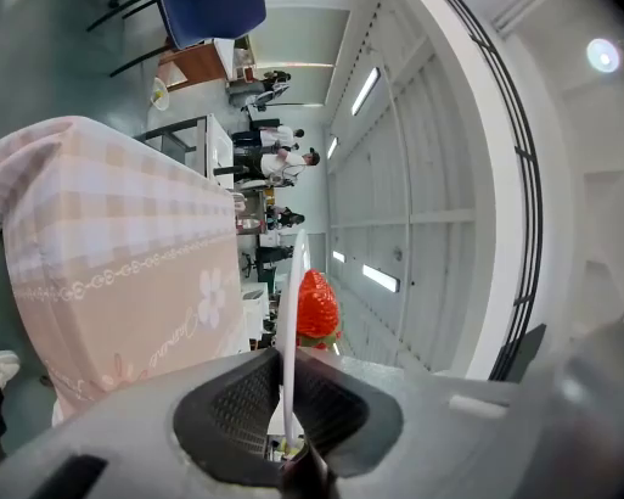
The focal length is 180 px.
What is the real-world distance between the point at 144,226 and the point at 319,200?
5190mm

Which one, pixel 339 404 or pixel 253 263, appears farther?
pixel 253 263

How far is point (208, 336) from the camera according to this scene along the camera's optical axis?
1.345 ft

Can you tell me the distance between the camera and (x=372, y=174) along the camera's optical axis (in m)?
3.54

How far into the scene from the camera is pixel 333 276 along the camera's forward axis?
555.8 cm

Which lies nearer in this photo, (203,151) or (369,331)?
(203,151)

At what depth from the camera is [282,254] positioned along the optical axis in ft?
16.05

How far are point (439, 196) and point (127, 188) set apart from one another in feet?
8.47

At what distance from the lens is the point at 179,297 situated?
1.007ft

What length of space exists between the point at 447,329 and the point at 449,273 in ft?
2.16

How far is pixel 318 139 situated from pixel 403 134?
3.13 meters

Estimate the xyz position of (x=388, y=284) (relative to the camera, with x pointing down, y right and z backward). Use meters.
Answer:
(0.490, 1.116, -2.587)

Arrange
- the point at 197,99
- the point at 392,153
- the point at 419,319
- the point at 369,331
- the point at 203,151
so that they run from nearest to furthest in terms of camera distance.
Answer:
1. the point at 203,151
2. the point at 197,99
3. the point at 419,319
4. the point at 392,153
5. the point at 369,331

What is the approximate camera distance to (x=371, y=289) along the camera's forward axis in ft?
12.93

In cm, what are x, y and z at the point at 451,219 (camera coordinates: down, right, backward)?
(-29.5, 136.0, -160.2)

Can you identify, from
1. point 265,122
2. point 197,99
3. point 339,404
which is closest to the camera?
point 339,404

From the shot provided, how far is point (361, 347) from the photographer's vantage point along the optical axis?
13.770ft

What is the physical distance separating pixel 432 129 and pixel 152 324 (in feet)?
9.32

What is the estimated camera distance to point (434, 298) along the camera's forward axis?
210.3 cm

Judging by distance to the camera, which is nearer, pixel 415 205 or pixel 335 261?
pixel 415 205

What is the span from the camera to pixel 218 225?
539mm

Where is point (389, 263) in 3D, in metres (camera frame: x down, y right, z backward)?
(0.238, 1.387, -3.203)

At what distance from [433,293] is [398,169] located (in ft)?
6.25
